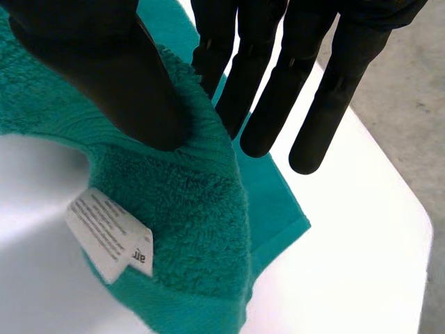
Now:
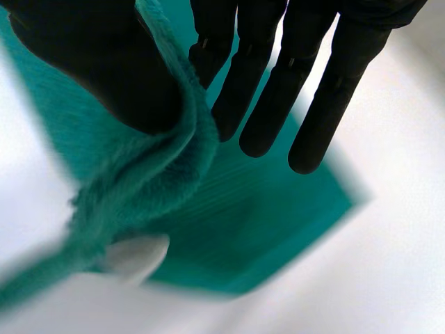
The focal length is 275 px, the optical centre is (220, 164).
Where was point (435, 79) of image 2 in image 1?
[366, 121]
